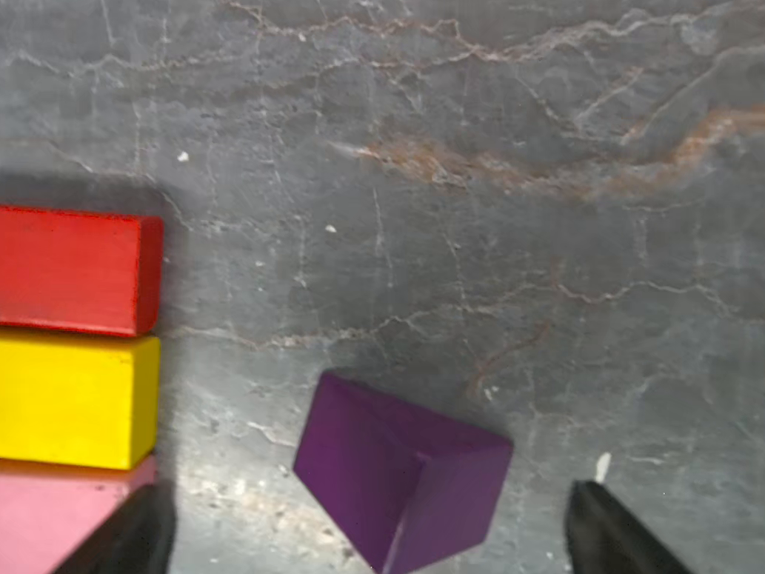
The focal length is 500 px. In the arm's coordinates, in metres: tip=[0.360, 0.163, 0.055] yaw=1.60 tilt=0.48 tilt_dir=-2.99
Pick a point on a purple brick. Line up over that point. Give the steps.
Purple brick: pixel (401, 471)
Spot straight below the gripper: (378, 453)
Offset right in the image ≈ 0.005 m
Offset up in the image ≈ -0.002 m
Image right, in the arm's axes = (cos(yaw), sin(yaw)) = (cos(1.60), sin(1.60)) = (-0.029, 1.000)
Image up, in the arm's axes = (-sin(yaw), cos(yaw)) = (-1.000, -0.029)
Move = offset right × image right + offset up × image up = 0.005 × (-0.029, 1.000) + (-0.002) × (-1.000, -0.029) = (0.002, 0.005) m
Target = tip + move = (0.360, 0.163) + (0.002, 0.005) = (0.362, 0.168) m
Length of the move = √(0.002² + 0.005²) = 0.005 m
Already lined up (within 0.02 m)? 0.005 < 0.02, so yes
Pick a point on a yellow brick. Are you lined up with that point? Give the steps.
Yellow brick: pixel (16, 394)
Spot straight below the gripper: (378, 453)
Offset right in the image ≈ -0.097 m
Offset up in the image ≈ 0.009 m
Image right, in the arm's axes = (cos(yaw), sin(yaw)) = (cos(1.60), sin(1.60)) = (-0.029, 1.000)
Image up, in the arm's axes = (-sin(yaw), cos(yaw)) = (-1.000, -0.029)
Move = offset right × image right + offset up × image up = -0.097 × (-0.029, 1.000) + 0.009 × (-1.000, -0.029) = (-0.006, -0.097) m
Target = tip + move = (0.360, 0.163) + (-0.006, -0.097) = (0.354, 0.066) m
Length of the move = √((-0.006)² + (-0.097)²) = 0.097 m
Lined up (within 0.02 m)? 0.097 ≥ 0.02, so no
